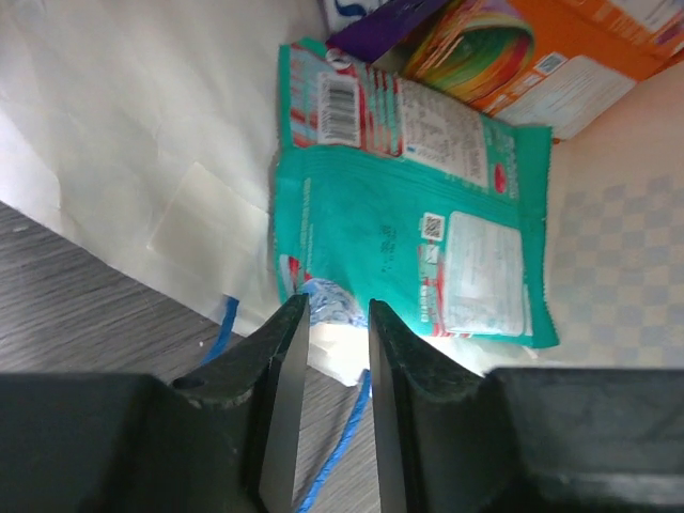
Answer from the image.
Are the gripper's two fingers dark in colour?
Yes, both gripper fingers are dark.
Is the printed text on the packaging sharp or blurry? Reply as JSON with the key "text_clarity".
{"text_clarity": "blurry"}
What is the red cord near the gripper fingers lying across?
The cord is blue, not red, and it lies across a grey surface.
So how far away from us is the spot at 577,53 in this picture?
21.1 cm
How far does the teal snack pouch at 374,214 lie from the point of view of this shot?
17.9 cm
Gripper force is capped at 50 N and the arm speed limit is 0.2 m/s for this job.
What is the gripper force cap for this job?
50 N
